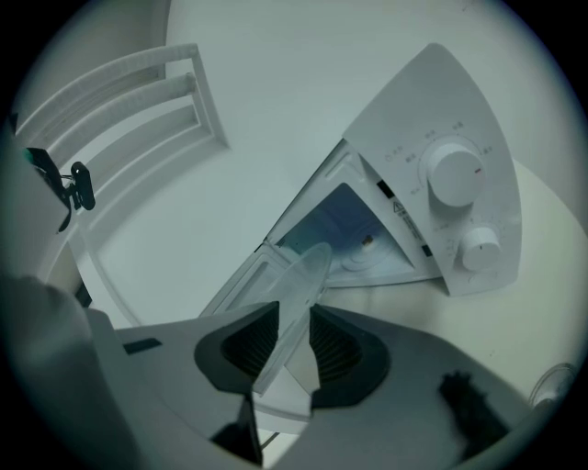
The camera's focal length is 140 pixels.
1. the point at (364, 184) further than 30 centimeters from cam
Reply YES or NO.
NO.
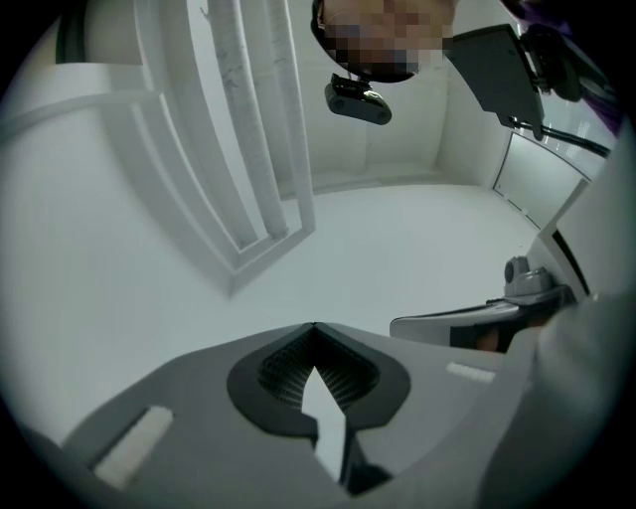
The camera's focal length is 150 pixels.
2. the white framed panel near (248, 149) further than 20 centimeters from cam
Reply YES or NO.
YES.
